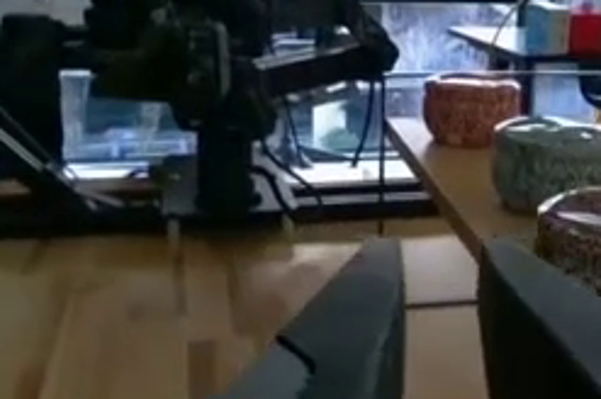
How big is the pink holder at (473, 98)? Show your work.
True span ≈ 6.0 cm
Opposite edges: (424, 110), (519, 110)
Span in pixels = 519 − 424 = 95 px
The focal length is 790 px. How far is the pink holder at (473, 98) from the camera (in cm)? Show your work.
Distance from the camera = focal length × true span ÷ span in pixels = 790 × 6.0 ÷ 95 = 49.9 cm
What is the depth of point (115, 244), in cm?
71.5
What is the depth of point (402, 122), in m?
0.570
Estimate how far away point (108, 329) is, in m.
0.558
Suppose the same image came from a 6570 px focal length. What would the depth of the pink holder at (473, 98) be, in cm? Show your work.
Distance from the camera = focal length × true span ÷ span in pixels = 6570 × 6.0 ÷ 95 = 414.9 cm
